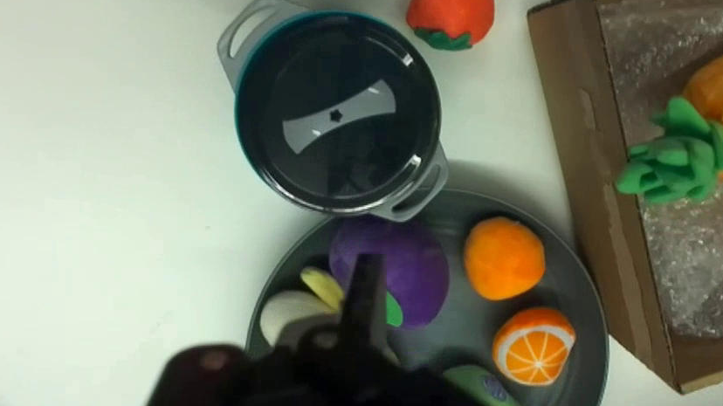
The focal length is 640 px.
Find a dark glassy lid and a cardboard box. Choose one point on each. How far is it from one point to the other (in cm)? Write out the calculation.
Dark glassy lid: at (339, 169), depth ≈ 35.8 cm
Cardboard box: at (581, 131), depth ≈ 39.2 cm
Difference in the image plane ≈ 14.6 cm
Depth difference = 39.2 - 35.8 = 3.4 cm
Distance = √(difference in the image plane² + depth difference²) = √(14.6² + 3.4²) = 15.0 cm
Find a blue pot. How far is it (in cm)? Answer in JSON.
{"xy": [254, 31], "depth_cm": 35.3}
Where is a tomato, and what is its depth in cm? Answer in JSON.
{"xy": [451, 3], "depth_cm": 39.2}
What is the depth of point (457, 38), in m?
0.401
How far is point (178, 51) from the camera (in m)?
0.419
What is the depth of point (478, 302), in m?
0.462
